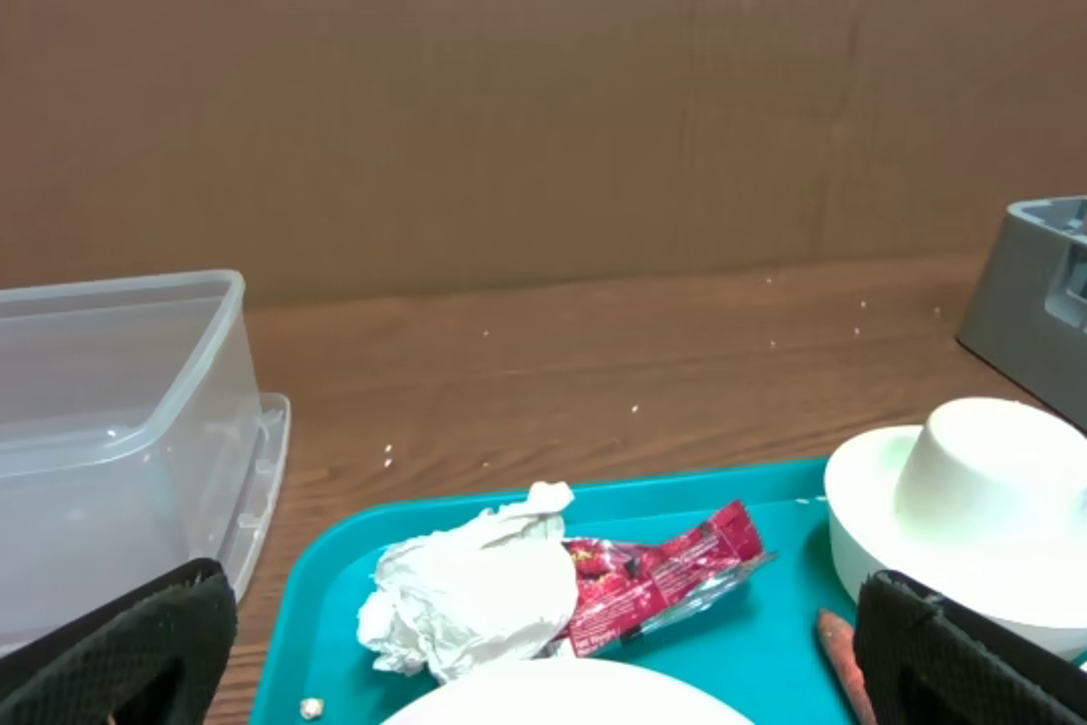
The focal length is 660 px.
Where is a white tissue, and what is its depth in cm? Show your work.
Location: (472, 603)
Edge pixels: (363, 644), (568, 555)
Size in the image = sqrt((568 - 363)**2 + (644 - 555)**2) = 223 px
Physical size ~ 9.0 cm
Distance from the camera = focal length * physical size / size in the image = 660 * 9.0 / 223 = 26.6 cm
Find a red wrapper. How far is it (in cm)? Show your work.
Location: (647, 585)
Edge pixels: (579, 597), (755, 529)
Size in the image = sqrt((755 - 579)**2 + (597 - 529)**2) = 189 px
Physical size ~ 8.1 cm
Distance from the camera = focal length * physical size / size in the image = 660 * 8.1 / 189 = 28.3 cm
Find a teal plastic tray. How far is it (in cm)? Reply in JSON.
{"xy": [739, 651], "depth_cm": 27.1}
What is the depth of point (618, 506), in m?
0.345
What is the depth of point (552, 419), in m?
0.429
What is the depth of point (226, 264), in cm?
57.8
